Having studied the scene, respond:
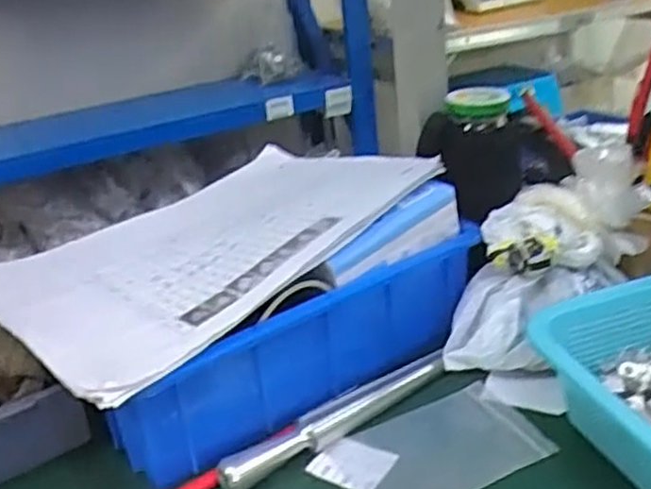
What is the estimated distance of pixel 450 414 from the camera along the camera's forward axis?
477 millimetres

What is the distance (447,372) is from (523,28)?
1739mm

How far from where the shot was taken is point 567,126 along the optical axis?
75.4 centimetres

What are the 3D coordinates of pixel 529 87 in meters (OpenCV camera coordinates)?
(0.562, -0.432, 1.989)

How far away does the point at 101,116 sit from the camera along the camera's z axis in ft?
6.63

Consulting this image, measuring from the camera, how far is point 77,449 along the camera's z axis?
47.2 cm

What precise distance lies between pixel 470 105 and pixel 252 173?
215mm

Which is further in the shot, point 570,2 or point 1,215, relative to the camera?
point 1,215

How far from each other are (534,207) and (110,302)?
30.3 cm

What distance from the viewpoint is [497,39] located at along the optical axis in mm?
2039

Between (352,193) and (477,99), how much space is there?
0.375 feet

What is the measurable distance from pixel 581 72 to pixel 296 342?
2.28 metres

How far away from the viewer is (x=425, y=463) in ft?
1.45

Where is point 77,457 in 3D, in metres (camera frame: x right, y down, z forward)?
(-0.162, 0.140, 0.471)

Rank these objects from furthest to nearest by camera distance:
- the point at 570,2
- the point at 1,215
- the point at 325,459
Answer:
the point at 1,215, the point at 570,2, the point at 325,459

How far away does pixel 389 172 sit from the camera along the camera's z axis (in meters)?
0.56

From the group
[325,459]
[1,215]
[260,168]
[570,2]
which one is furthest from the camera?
[1,215]

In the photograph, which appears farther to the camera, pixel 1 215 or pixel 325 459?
pixel 1 215

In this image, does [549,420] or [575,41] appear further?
[575,41]

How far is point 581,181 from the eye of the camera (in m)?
0.50

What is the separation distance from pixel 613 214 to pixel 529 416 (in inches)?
5.70

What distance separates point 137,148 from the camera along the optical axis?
6.875 ft

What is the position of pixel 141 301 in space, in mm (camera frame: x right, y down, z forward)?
(-122, 38, 476)
